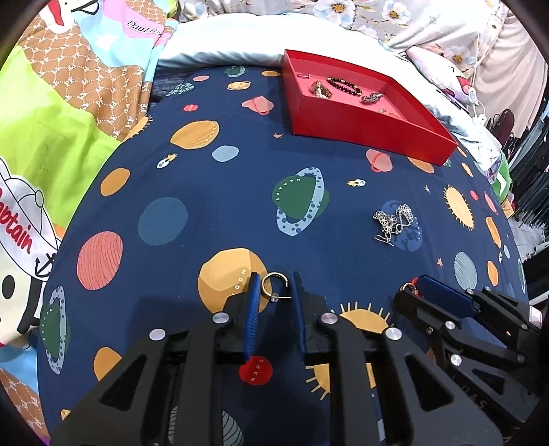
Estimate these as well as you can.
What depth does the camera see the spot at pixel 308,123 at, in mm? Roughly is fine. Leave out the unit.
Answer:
200
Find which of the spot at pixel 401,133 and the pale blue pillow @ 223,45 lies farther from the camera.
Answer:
pale blue pillow @ 223,45
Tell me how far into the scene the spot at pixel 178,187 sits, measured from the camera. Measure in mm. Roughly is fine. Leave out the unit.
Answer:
159
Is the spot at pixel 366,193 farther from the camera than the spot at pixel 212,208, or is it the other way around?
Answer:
spot at pixel 366,193
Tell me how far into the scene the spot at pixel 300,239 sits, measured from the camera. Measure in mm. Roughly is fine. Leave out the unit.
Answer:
149
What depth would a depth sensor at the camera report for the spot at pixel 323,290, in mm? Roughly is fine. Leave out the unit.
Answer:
131
